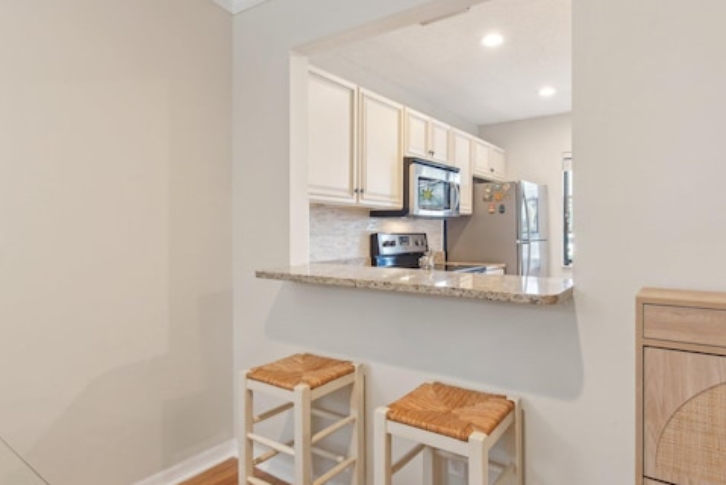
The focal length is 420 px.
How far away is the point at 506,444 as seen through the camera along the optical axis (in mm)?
1487

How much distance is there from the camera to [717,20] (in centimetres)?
112

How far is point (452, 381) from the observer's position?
1.61 metres

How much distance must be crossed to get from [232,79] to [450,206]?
6.51 ft

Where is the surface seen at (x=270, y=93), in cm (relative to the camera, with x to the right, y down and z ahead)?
(-48, -79, 223)

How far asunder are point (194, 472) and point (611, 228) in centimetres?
226

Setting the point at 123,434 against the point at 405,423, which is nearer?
the point at 405,423

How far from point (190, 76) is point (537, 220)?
135 inches

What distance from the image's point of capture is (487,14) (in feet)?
7.80

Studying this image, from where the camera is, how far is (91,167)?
1.85 meters

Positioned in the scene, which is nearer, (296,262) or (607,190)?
(607,190)

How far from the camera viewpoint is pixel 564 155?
4319 mm

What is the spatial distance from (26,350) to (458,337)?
1.65m

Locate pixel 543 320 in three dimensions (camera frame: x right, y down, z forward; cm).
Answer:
(62, 27, 141)

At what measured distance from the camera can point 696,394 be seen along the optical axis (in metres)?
1.00

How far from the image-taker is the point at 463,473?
5.31ft

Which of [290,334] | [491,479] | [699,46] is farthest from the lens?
[290,334]

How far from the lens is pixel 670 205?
119 cm

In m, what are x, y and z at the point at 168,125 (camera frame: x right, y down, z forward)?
(-0.94, -0.58, 2.11)

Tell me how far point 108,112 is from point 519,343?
1.94 m

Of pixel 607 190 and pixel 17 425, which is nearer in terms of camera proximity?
pixel 607 190

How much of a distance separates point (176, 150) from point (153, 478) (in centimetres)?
158

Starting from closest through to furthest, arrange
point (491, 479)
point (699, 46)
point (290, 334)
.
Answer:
point (699, 46) → point (491, 479) → point (290, 334)
